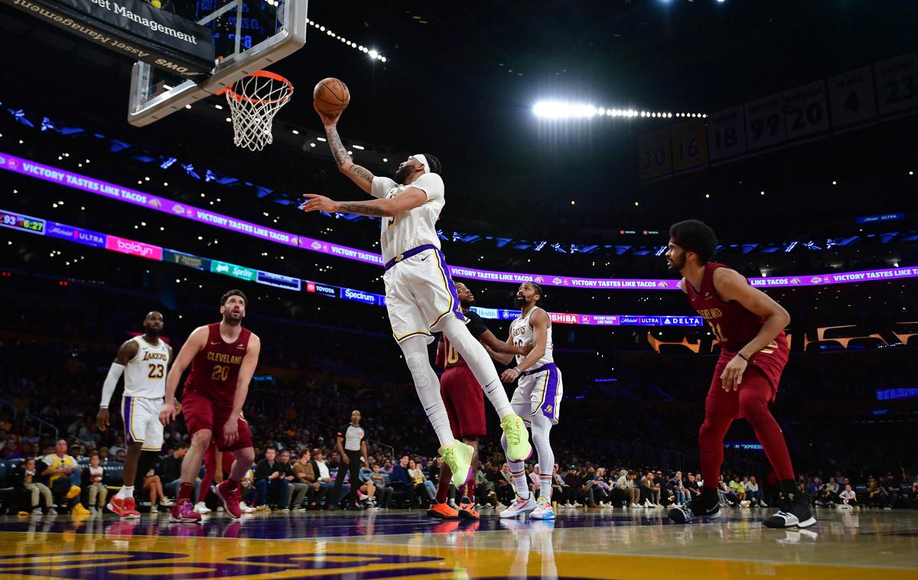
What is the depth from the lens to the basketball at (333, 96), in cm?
477.7
